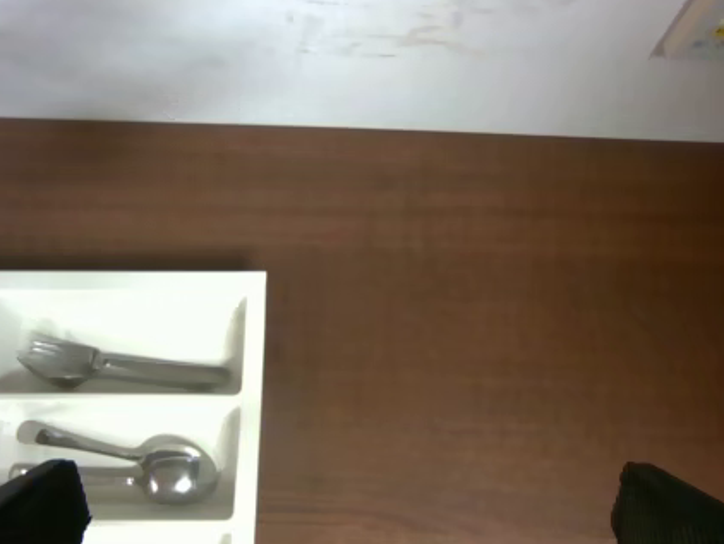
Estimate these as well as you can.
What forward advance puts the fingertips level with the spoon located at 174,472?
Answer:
30.9 centimeters
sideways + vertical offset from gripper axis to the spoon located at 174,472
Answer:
left 15.3 centimeters, down 28.8 centimeters
